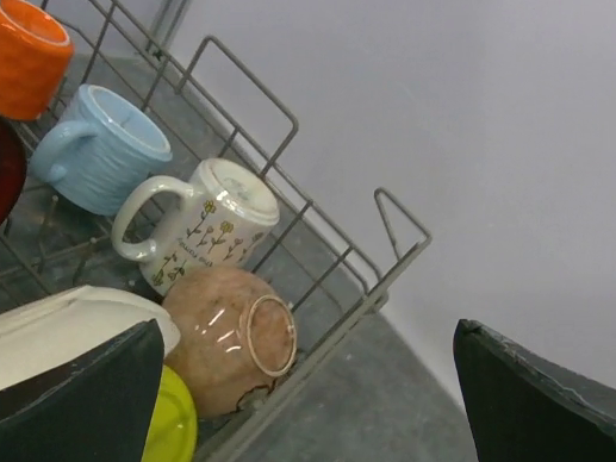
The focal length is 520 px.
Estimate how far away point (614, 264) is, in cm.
61.0
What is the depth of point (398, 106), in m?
0.701
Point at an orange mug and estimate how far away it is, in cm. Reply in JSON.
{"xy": [12, 54], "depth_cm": 46.1}
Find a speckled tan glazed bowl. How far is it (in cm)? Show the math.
Position in the image: (232, 354)
Edges: (188, 273), (261, 388)
Size in pixels = sqrt((261 - 188)**2 + (388 - 273)**2) = 136 px
Physical size ~ 10.7 cm
Distance from the camera = focal length * physical size / size in pixels = 520 * 10.7 / 136 = 40.9 cm
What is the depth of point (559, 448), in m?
0.087
